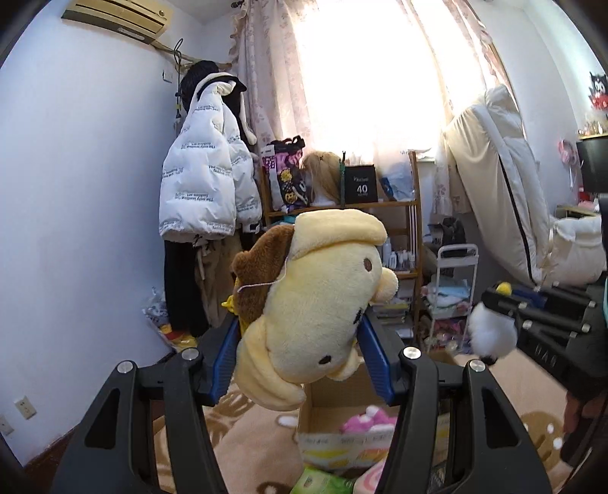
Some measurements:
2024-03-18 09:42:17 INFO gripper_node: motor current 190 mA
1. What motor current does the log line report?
190 mA
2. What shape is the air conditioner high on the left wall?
It is a long, roughly rectangular box.
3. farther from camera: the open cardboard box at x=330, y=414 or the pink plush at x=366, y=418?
open cardboard box
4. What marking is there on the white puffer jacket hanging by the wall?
It has small lines of dark printed text repeated across it.
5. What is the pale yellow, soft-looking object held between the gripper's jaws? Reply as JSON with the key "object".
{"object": "plush toy"}
